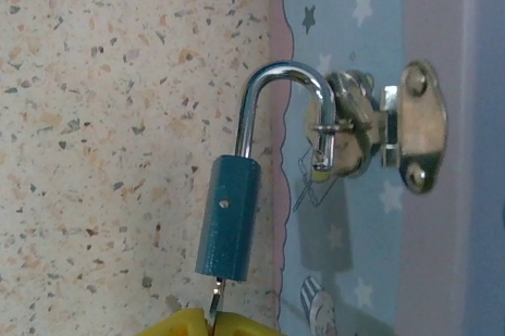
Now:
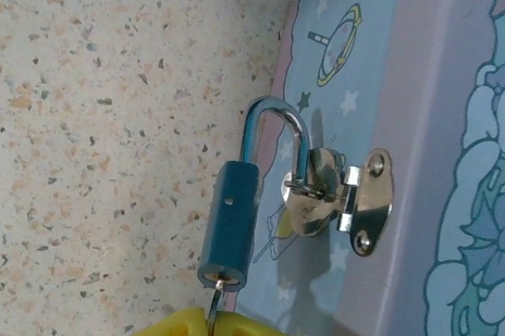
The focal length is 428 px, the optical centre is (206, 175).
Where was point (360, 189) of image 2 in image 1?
moved
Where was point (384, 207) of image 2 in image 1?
moved
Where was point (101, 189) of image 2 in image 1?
[74, 21]
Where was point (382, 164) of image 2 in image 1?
moved
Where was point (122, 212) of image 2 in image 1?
[100, 49]
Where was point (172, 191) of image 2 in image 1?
[158, 26]
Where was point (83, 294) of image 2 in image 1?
[62, 144]
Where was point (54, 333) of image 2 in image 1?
[34, 188]
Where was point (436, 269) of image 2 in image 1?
moved
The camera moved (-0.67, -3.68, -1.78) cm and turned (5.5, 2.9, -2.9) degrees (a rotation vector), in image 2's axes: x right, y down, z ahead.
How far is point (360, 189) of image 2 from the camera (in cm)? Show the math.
In image 1: it moved, so can't triangulate
Depth ≈ 8.8 cm
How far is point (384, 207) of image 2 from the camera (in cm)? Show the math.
In image 1: it moved, so can't triangulate
Depth ≈ 8.0 cm
